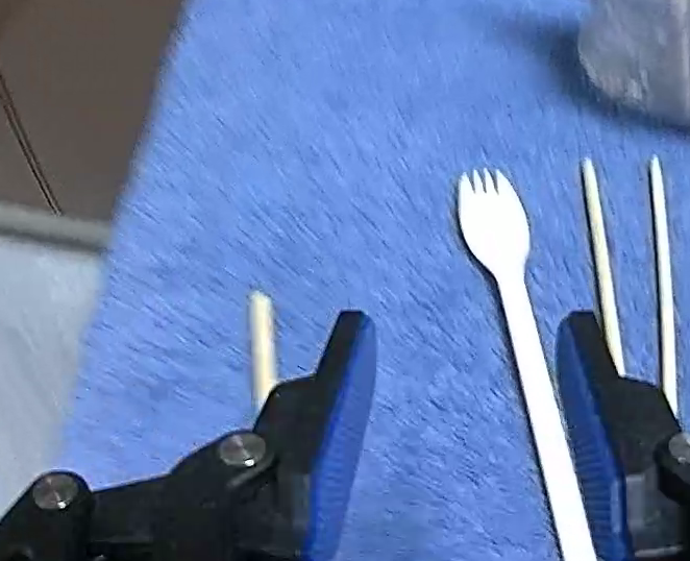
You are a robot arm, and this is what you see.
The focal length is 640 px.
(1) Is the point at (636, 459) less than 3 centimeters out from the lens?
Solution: no
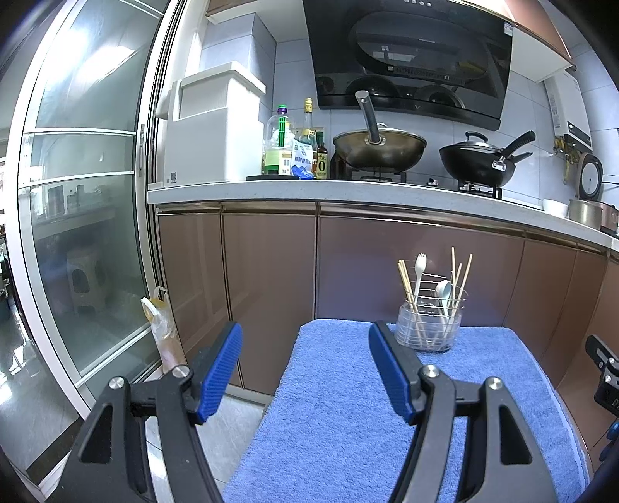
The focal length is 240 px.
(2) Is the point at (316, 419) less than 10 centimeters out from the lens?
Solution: no
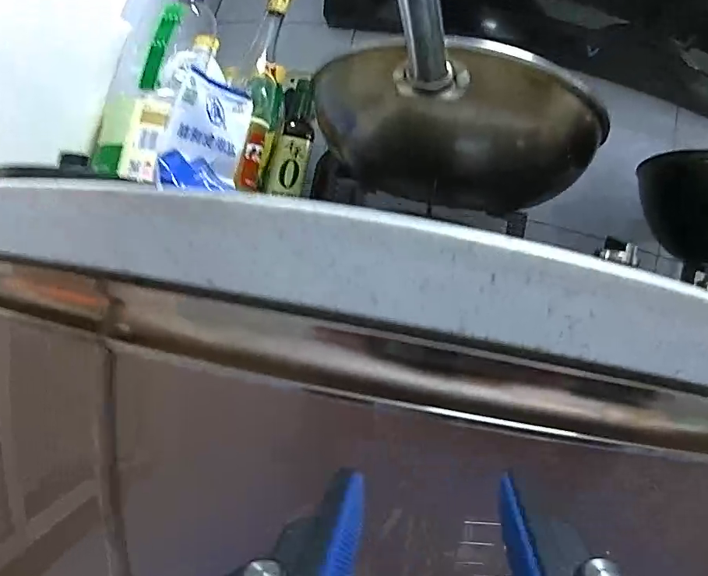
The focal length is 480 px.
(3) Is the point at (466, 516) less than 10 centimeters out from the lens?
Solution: no
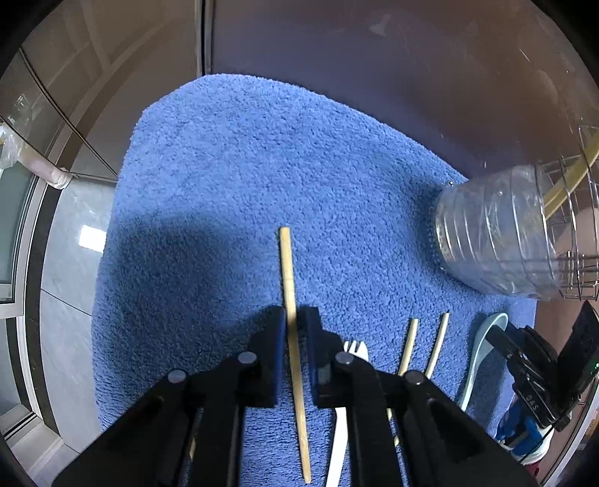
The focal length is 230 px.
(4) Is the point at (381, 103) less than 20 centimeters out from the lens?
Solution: yes
